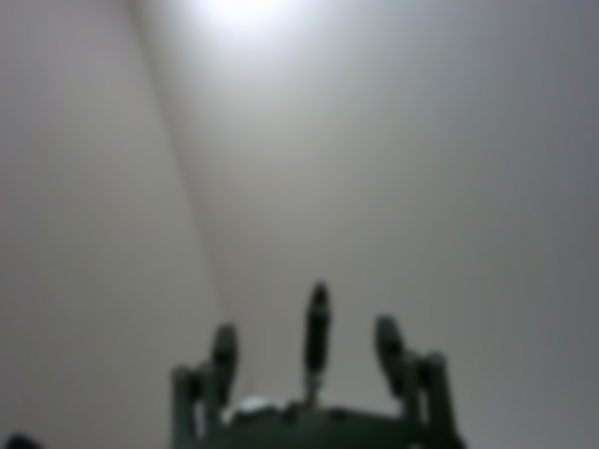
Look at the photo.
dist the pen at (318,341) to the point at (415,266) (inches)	17
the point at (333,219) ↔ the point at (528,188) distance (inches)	12
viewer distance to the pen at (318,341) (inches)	7
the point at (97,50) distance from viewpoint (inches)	29
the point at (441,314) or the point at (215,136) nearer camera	point at (441,314)
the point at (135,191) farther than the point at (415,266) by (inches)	8
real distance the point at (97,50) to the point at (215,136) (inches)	11
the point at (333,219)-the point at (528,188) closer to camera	point at (528,188)
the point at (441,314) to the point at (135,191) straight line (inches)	25
